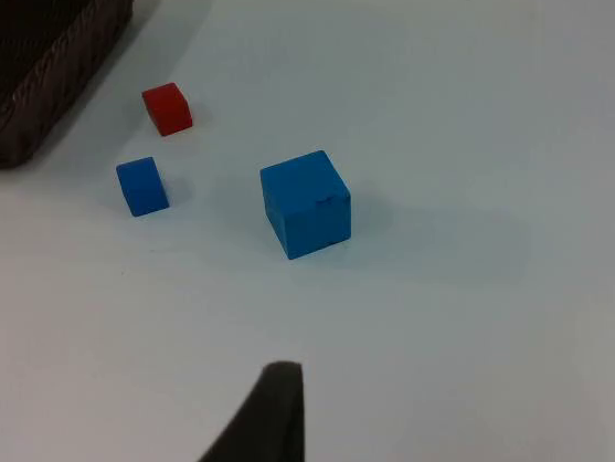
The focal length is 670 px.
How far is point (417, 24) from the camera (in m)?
0.675
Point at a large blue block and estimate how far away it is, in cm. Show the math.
Pixel: (305, 203)
Edges: (293, 158), (323, 248)
Size in pixels = √((323 − 293)² + (248 − 158)²) = 95 px
Actual size ≈ 6.8 cm
Depth = focal length × actual size ÷ size in pixels = 670 × 6.8 ÷ 95 = 48.0 cm
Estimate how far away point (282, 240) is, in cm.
48.3
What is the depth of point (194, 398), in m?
0.415
